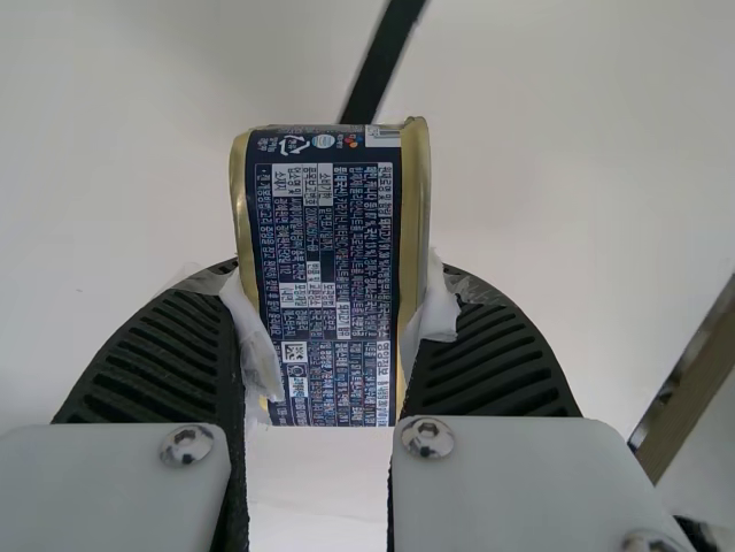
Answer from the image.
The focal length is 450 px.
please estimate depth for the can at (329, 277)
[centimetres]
10.3

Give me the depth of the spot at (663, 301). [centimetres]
34.8

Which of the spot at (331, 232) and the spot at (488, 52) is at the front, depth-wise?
spot at (331, 232)

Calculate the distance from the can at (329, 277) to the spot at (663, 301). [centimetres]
34.3

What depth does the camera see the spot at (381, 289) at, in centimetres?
10.4

